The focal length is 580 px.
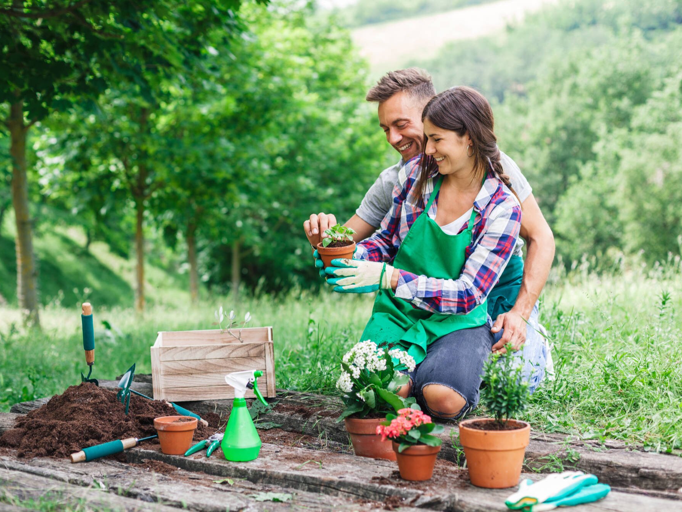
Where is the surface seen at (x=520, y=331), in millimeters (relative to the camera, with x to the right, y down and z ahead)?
(898, 374, 2910)

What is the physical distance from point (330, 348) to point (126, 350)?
2421 mm

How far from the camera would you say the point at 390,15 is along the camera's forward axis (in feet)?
254

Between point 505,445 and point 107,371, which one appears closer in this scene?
point 505,445

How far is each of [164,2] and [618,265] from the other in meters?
5.83

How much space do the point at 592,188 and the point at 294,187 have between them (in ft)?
52.5

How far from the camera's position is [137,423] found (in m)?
2.88

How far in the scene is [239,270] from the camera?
640 inches

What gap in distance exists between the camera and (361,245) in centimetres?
316

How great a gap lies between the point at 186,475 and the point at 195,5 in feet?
11.9

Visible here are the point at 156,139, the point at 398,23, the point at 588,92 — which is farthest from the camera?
the point at 398,23

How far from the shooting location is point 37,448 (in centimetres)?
262

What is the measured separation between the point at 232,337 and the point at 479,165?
1742 mm

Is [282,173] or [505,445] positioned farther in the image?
[282,173]

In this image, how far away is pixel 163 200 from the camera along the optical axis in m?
9.50

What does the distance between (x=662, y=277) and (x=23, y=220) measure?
6654 mm

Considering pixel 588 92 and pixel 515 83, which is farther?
pixel 515 83

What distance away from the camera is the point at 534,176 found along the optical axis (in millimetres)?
29661

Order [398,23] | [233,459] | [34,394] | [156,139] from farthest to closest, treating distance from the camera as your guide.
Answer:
1. [398,23]
2. [156,139]
3. [34,394]
4. [233,459]

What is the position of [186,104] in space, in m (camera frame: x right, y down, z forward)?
(-2.43, -2.38, 9.17)

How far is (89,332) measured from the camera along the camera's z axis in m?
2.78

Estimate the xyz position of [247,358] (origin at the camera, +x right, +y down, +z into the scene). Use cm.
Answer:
(-51, 56, 319)

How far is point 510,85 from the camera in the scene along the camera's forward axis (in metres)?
46.3
